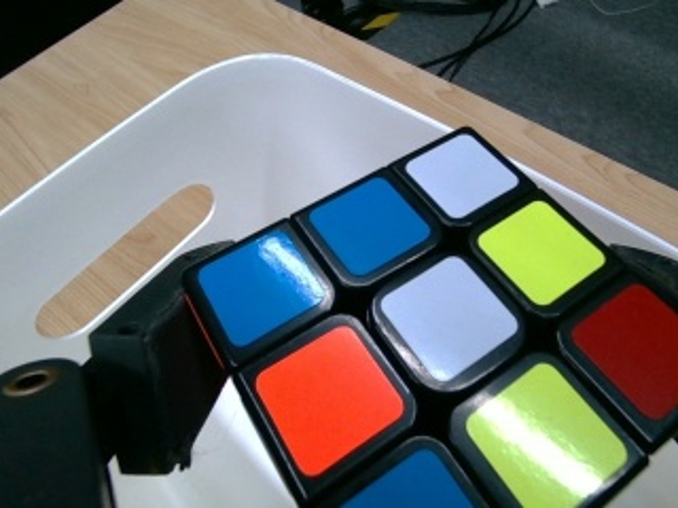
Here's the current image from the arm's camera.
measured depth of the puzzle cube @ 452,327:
68 mm.
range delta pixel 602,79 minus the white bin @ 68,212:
999 mm.
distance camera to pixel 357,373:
66 mm.
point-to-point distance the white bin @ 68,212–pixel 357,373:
142 mm.
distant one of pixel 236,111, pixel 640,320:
Pixel 236,111.
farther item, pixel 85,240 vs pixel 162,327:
Pixel 85,240.
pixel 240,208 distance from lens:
225 mm.
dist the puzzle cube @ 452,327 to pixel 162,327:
43 mm.
